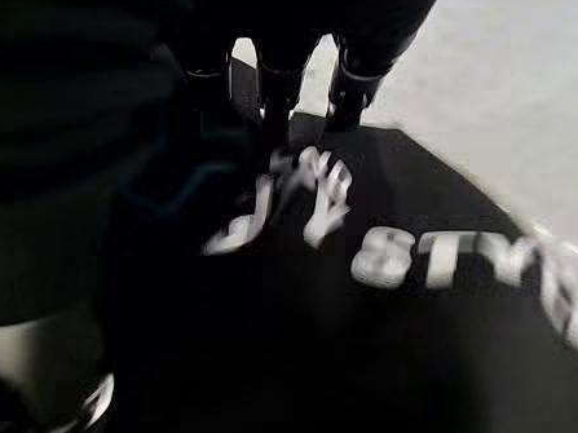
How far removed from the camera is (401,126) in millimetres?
220

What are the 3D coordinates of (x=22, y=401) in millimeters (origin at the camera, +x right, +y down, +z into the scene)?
(-56, 39, 77)

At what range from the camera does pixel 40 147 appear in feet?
0.200

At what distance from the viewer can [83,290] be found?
0.285ft

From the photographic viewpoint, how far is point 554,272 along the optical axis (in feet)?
0.460

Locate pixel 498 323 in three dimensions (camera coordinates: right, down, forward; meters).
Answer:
(0.058, 0.030, 0.118)

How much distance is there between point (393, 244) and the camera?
12.7 centimetres

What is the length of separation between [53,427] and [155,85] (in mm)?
76

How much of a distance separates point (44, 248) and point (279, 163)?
0.078 m

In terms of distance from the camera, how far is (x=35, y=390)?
7.8 centimetres

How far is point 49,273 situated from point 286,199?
0.235ft

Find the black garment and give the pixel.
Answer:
[367, 352]

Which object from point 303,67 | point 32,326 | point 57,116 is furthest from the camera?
point 303,67

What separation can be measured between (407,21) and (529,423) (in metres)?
0.098

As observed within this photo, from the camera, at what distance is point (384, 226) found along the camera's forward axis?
131mm

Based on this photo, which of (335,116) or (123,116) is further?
(335,116)

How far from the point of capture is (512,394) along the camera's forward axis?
0.107 metres

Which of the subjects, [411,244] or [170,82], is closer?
[170,82]
